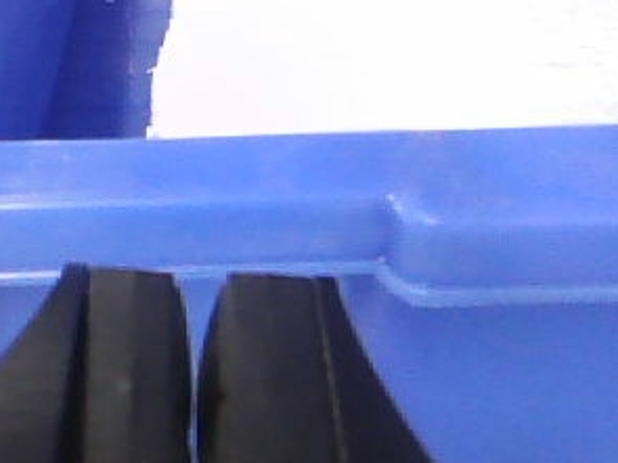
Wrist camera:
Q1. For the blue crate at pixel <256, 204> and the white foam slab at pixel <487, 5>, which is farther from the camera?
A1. Looks like the white foam slab.

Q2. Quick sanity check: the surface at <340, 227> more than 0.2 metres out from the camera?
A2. no

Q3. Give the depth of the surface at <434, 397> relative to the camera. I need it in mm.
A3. Looks like 175 millimetres.

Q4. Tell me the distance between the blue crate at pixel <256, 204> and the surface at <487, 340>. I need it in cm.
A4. Close to 4.9 centimetres.

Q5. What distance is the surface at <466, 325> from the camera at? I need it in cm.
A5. The camera is 16.2 centimetres from the surface at <466, 325>.

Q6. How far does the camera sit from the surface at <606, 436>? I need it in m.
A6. Looks like 0.189 metres.

